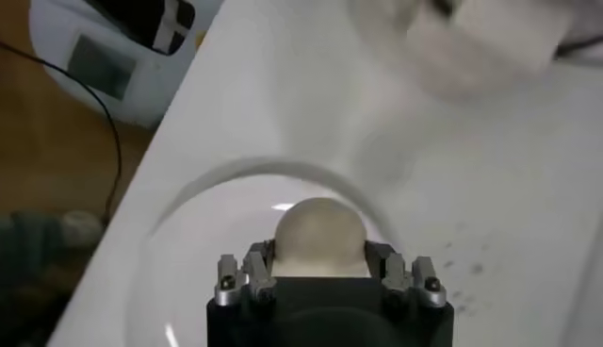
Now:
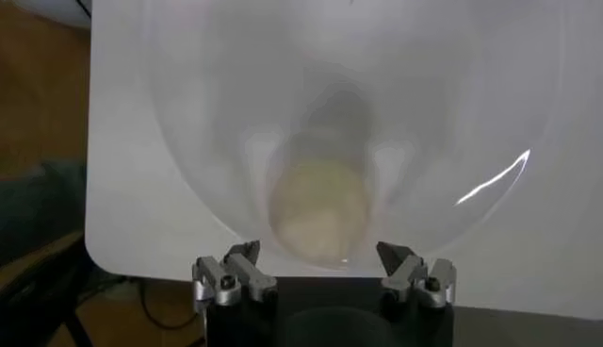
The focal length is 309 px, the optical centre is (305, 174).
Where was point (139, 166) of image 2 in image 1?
[99, 332]
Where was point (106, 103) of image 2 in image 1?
[95, 282]
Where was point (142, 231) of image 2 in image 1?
out of view
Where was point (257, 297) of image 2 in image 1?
on the gripper
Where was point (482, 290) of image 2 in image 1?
out of view
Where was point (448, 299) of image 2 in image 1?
on the gripper
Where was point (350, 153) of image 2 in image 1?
out of view
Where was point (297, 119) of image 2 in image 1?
hidden
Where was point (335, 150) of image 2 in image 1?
out of view
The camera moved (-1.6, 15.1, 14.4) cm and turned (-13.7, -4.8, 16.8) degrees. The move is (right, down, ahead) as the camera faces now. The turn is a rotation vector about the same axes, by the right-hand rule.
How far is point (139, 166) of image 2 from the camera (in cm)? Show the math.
Same point in image 1: (99, 332)
Lens distortion: small
Without the rotation = (99, 332) rotated by (13.7, 4.8, -16.8) degrees = (188, 284)
Disparity in y = 284 - 166 = 118 px
Pixels from centre = 284 - 174 = 110 px
Depth = (focal length * move down - pixels from centre * move ahead) / disparity = (309 * 15.1 - 110 * 14.4) / 118 = (4665.9 - 1584) / 118 = 3081.9 / 118 = 26.1 cm
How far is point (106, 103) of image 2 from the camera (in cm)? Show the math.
Same point in image 1: (95, 282)
Lens distortion: small
Without the rotation = (95, 282) rotated by (13.7, 4.8, -16.8) degrees = (168, 247)
Disparity in y = 247 - 103 = 144 px
Pixels from centre = 247 - 174 = 73 px
Depth = (focal length * move down - pixels from centre * move ahead) / disparity = (309 * 15.1 - 73 * 14.4) / 144 = (4665.9 - 1051.2) / 144 = 3614.7 / 144 = 25.1 cm
